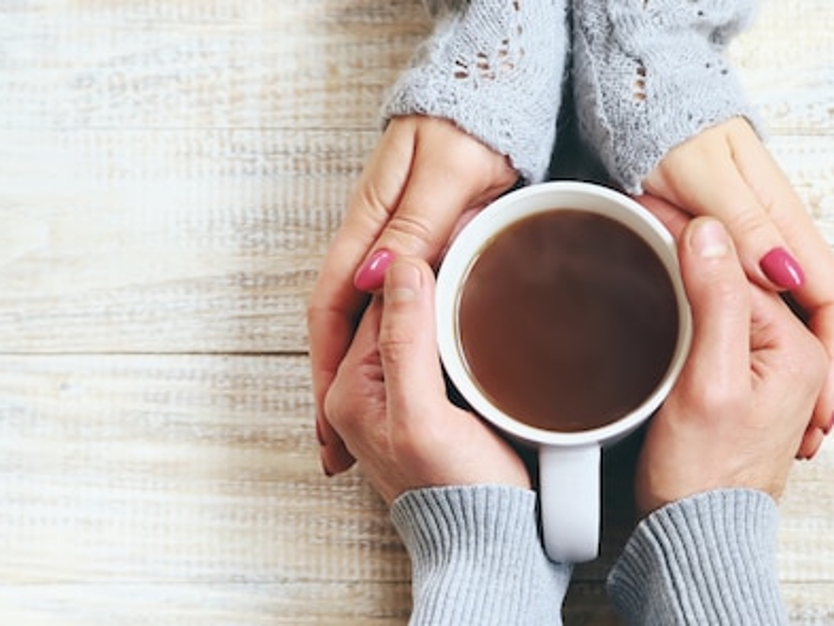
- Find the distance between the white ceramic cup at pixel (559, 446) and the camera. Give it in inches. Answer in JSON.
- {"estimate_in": 22.3}
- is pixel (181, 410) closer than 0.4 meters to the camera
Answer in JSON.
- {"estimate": false}
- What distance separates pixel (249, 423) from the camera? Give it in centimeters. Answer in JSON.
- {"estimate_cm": 67.0}
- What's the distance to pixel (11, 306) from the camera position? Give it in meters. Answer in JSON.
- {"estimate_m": 0.680}
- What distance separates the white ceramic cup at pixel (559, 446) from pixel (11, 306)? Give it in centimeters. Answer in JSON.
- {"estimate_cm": 24.4}
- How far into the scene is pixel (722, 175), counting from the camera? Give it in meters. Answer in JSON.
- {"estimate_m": 0.634}
